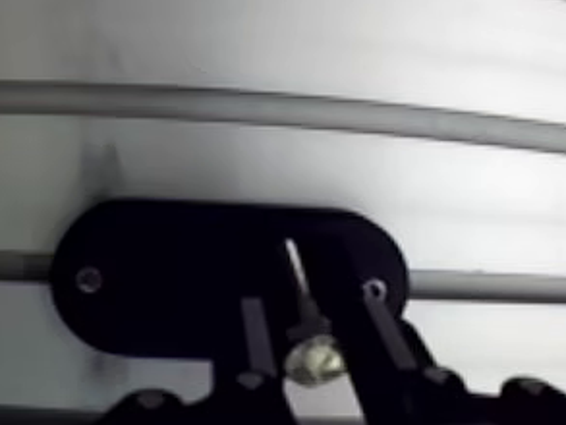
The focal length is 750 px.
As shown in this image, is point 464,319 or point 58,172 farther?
point 464,319

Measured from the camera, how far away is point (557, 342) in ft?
0.79

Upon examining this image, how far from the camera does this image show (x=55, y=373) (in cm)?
21.4

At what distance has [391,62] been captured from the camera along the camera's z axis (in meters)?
0.21

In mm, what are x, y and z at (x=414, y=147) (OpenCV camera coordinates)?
(40, -20, 221)

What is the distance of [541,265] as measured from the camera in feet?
0.77

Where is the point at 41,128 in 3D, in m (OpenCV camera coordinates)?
(-0.068, -0.024, 0.202)

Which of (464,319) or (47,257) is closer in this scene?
(47,257)

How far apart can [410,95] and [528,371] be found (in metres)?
0.10

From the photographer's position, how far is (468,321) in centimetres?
23.4

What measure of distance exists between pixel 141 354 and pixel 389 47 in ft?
0.38

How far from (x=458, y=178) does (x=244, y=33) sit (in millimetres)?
78

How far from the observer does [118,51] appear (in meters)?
0.20

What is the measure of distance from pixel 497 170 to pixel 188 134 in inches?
3.80

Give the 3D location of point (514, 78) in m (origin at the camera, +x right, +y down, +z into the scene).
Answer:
(0.073, -0.042, 0.223)

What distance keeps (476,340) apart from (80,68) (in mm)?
150

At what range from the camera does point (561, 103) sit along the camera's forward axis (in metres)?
0.23

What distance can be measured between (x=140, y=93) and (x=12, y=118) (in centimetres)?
3.7

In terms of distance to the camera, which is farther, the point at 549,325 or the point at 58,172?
the point at 549,325

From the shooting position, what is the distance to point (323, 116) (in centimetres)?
22.1

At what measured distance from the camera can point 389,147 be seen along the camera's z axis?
0.721 feet
